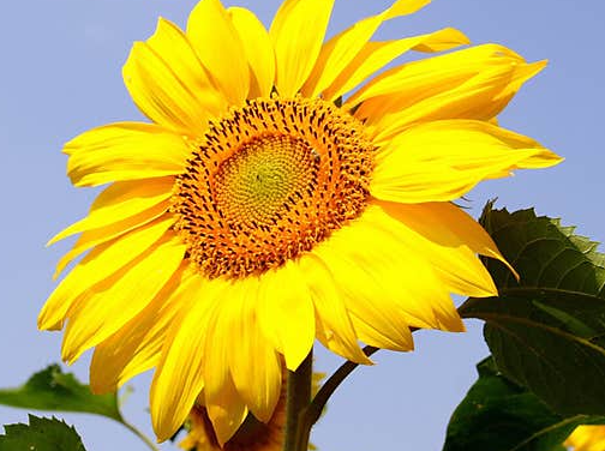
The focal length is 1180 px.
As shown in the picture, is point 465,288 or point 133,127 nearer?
point 465,288

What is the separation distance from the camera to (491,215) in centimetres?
120

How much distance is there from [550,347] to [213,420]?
1.15 feet

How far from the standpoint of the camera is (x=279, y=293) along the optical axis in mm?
1137

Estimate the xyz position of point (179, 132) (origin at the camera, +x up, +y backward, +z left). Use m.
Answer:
(0.11, -1.36, 0.14)

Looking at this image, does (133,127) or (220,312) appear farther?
(133,127)

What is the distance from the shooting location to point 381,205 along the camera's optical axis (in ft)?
3.86

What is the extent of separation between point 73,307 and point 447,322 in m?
0.40

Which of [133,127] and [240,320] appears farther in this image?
[133,127]

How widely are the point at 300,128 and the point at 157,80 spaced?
19 cm

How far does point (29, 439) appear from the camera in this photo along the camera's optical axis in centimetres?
130

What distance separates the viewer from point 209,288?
119cm

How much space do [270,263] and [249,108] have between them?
0.21 m

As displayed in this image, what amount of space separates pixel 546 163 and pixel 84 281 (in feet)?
1.60

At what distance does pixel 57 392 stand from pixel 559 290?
5.57 ft

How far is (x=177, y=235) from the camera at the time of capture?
1.27 meters

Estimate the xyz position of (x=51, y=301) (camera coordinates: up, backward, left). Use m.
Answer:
(-0.08, -1.23, 0.26)

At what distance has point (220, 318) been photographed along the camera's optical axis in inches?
45.1

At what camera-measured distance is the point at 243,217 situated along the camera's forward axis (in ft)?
4.09

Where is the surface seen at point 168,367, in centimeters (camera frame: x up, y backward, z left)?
(-14, -116, 13)

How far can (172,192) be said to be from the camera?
131 centimetres
